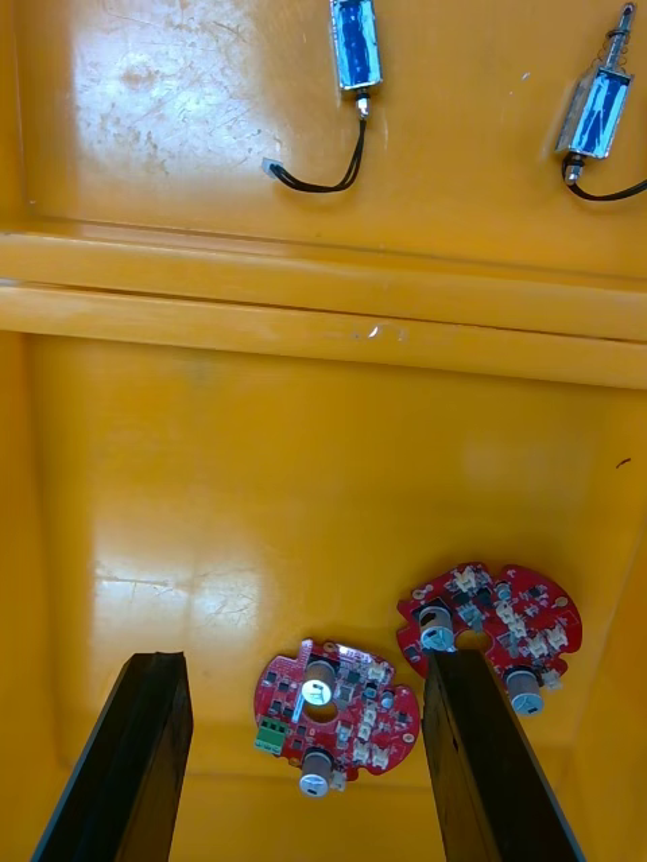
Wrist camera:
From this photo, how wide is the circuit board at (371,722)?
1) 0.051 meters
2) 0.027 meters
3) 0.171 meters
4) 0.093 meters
4
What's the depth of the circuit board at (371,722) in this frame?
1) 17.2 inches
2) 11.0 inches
2
